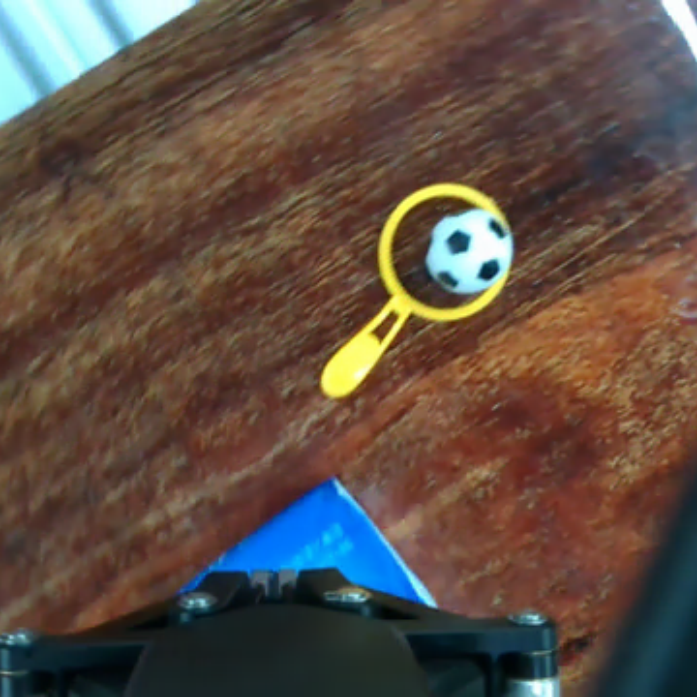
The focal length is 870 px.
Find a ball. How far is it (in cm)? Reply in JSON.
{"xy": [473, 241], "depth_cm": 36.3}
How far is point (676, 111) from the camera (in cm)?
40.5
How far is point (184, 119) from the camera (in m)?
0.386
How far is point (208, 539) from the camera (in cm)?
39.1
